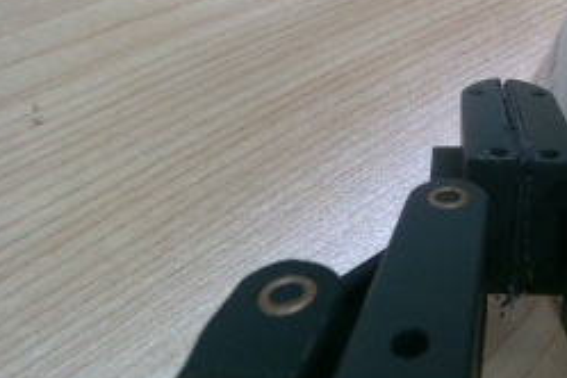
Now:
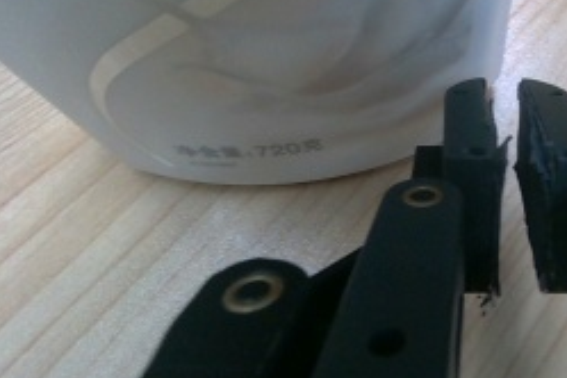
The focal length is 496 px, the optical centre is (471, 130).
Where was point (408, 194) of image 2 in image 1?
on the gripper
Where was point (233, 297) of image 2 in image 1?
on the gripper
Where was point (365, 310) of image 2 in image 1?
on the gripper
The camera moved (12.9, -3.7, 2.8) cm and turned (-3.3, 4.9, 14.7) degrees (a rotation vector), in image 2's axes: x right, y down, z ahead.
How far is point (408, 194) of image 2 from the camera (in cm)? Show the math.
In image 1: it moves with the camera, so can't triangulate
Depth by eye ≈ 7.4 cm
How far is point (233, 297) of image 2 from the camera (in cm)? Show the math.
In image 1: it moves with the camera, so can't triangulate
Depth by eye ≈ 6.0 cm
